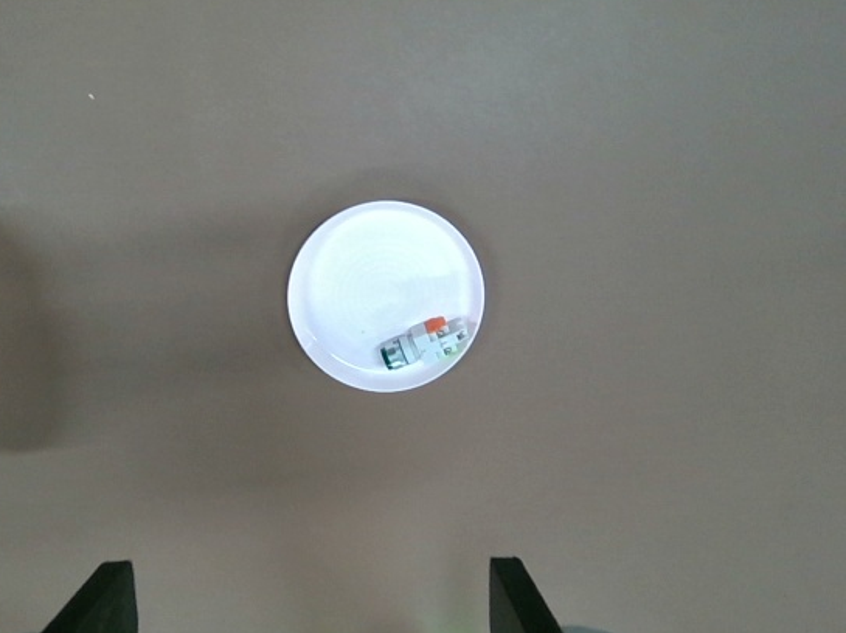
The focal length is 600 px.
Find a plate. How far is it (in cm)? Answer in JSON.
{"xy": [385, 267], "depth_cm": 57.0}
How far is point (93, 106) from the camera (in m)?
0.53
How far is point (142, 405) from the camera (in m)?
0.63
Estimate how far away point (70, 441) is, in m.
0.64
